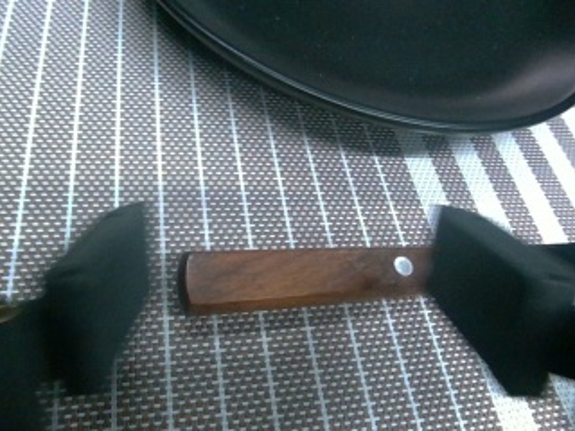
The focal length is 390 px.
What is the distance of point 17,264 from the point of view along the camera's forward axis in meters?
0.095

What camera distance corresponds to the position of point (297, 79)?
11.9 centimetres

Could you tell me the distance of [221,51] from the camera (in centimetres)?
11.8

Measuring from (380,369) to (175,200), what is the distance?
0.248 ft

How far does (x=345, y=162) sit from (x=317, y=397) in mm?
78

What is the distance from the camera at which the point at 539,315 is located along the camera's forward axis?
0.223 feet

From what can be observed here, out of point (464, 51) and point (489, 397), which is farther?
point (464, 51)

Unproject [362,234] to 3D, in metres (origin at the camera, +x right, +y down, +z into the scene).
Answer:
(0.024, 0.006, 0.128)

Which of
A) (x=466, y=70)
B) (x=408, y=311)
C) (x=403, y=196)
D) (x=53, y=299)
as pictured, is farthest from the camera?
(x=466, y=70)

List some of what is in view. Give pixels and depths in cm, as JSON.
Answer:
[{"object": "black plate", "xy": [412, 54], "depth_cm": 16.5}, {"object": "striped placemat", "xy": [232, 162], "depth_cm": 12.7}, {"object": "wooden-handled knife", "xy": [304, 277], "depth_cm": 10.3}]

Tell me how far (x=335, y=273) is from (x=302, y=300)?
0.46 inches

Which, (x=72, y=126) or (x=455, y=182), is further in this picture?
(x=455, y=182)

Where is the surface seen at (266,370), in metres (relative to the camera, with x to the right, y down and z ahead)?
(-0.006, 0.040, 0.101)

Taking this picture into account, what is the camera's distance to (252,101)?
5.58 inches

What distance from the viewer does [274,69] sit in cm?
11.8

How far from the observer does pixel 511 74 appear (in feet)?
0.538

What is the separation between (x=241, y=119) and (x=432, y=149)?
7.4 centimetres

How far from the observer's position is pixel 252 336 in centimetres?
10.4
